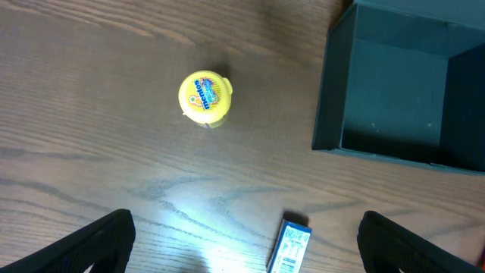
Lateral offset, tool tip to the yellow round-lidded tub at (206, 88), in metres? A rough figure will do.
left: 0.04 m
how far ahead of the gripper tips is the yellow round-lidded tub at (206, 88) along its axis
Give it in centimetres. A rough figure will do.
18 cm
